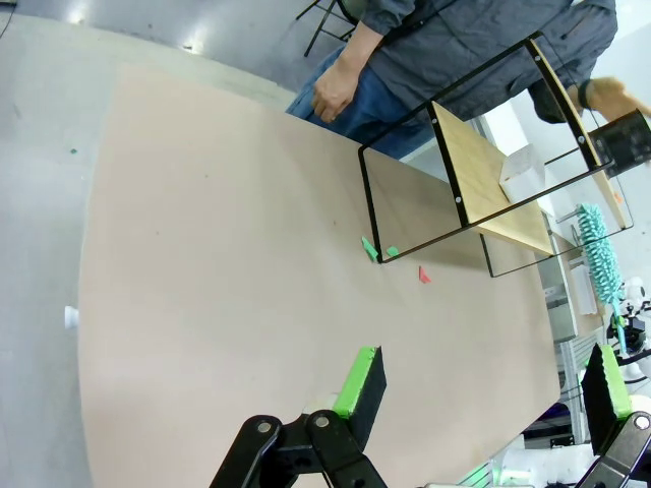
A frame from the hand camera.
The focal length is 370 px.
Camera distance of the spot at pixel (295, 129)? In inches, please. 22.5
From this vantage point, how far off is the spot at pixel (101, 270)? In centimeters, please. 29.4
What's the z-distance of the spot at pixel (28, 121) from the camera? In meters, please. 0.771
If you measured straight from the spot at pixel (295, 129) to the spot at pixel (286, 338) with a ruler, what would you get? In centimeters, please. 33.7
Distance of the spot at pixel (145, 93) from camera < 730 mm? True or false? true
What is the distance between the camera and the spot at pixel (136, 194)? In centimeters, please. 34.8
